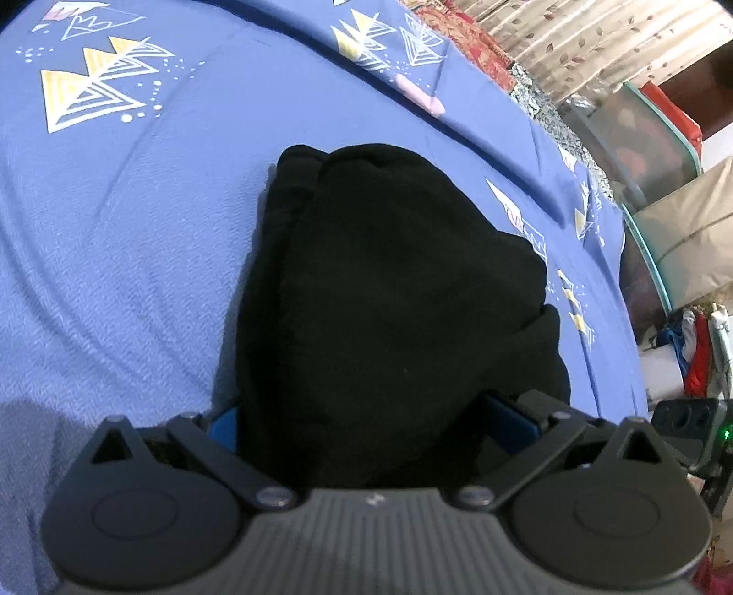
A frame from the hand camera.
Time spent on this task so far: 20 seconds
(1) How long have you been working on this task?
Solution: 20 seconds
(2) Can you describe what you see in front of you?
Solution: A black cloth item lies on a blue sheet decorated with white and yellow triangle designs. My black gripper is at the bottom of the view. Patterned fabrics, a clear plastic container and some clothes are in the background on the right.
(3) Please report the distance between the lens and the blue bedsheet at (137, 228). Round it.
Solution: 12 cm.
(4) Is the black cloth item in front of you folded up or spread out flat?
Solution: It is folded up into a compact bundle.
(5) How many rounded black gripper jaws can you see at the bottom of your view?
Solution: Two jaws
